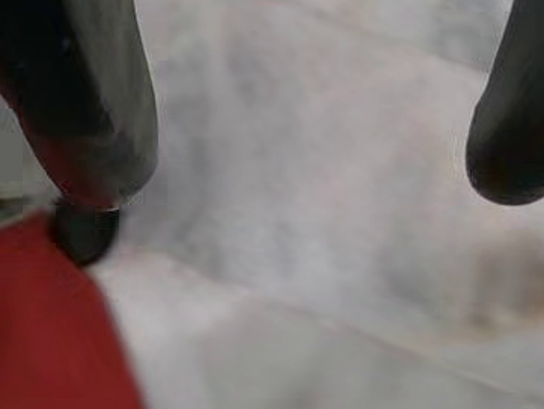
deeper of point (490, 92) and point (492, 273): Point (492, 273).
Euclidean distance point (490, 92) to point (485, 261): 59.3 cm.
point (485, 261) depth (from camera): 64.6 cm.
